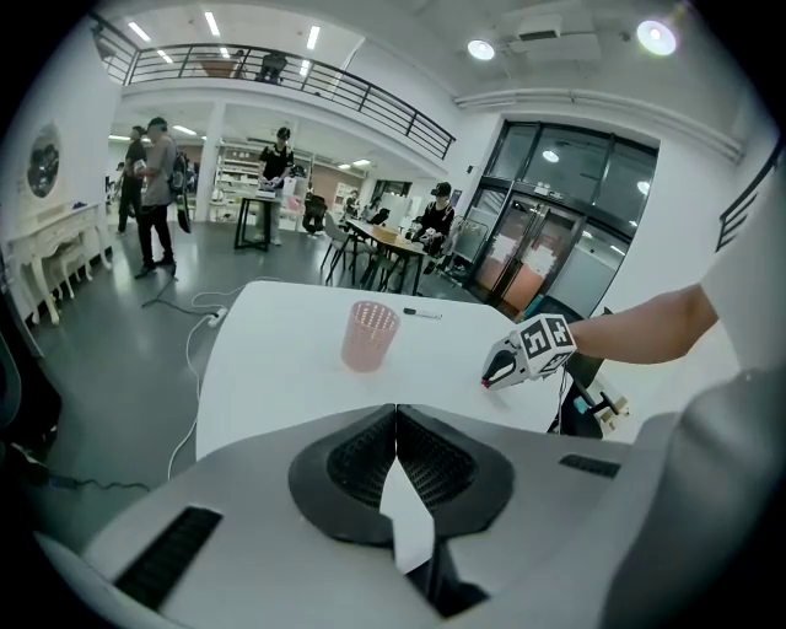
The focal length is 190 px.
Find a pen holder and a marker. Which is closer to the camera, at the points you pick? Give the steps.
Pen holder: pixel (370, 335), depth ≈ 29.3 cm
Marker: pixel (424, 315), depth ≈ 62.0 cm
Compare the depths: 29.3 < 62.0
Answer: pen holder
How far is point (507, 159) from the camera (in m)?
3.272
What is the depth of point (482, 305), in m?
1.011
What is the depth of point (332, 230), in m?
1.996
